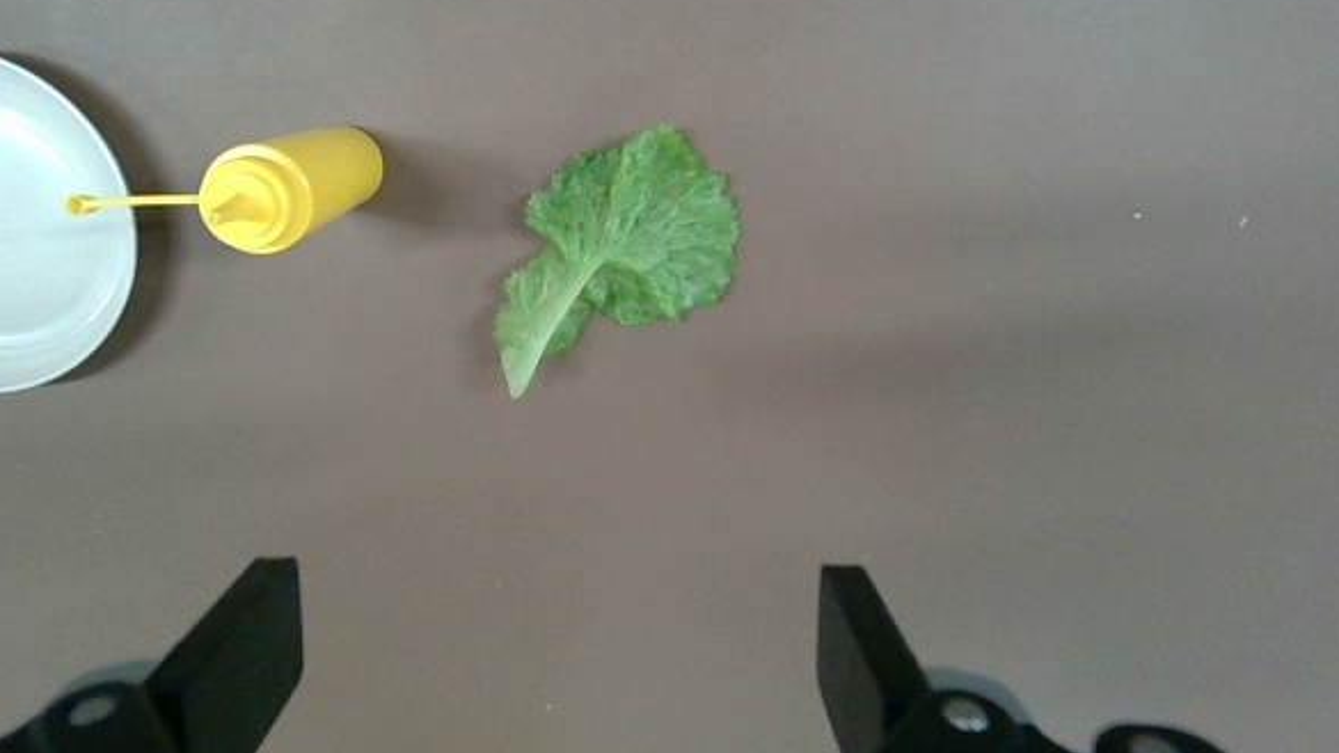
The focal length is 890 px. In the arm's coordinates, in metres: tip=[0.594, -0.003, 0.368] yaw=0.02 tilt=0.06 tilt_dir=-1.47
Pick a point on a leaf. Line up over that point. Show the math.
Leaf: pixel (632, 218)
Where the gripper would land: (598, 263)
Error right in the image ≈ 0.021 m
Error up in the image ≈ 0.026 m
Image right, in the arm's axes = (cos(yaw), sin(yaw)) = (cos(0.02), sin(0.02)) = (1.000, 0.020)
Image up, in the arm's axes = (-sin(yaw), cos(yaw)) = (-0.020, 1.000)
Move = error right × image right + error up × image up = 0.021 × (1.000, 0.020) + 0.026 × (-0.020, 1.000) = (0.020, 0.026) m
Target = tip + move = (0.594, -0.003) + (0.020, 0.026) = (0.614, 0.023) m
Length of the move = √(0.020² + 0.026²) = 0.033 m
Lined up already (within 0.02 m)? 0.033 ≥ 0.02, so no
